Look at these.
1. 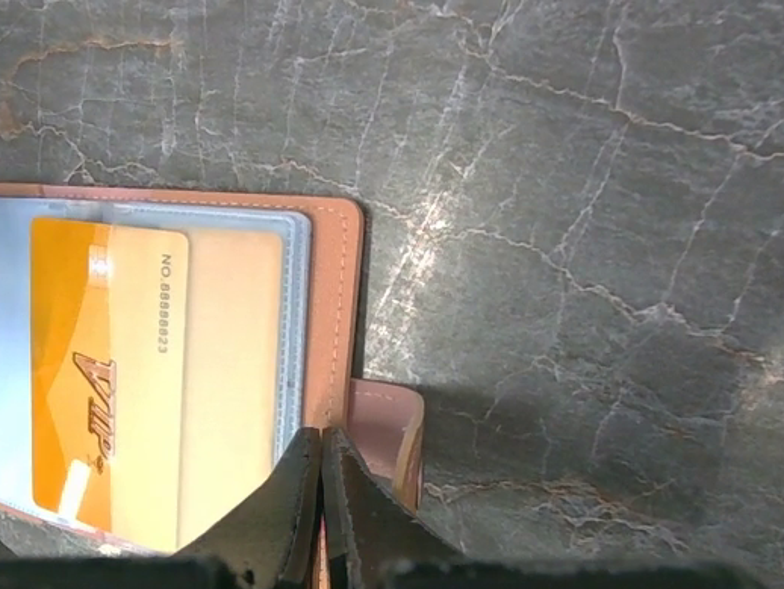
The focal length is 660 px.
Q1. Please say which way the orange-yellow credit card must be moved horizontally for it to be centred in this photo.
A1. right

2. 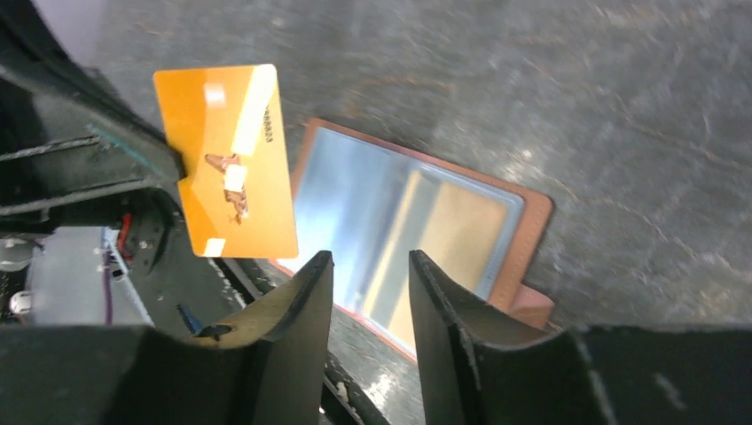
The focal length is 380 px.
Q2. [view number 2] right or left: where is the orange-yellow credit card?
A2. left

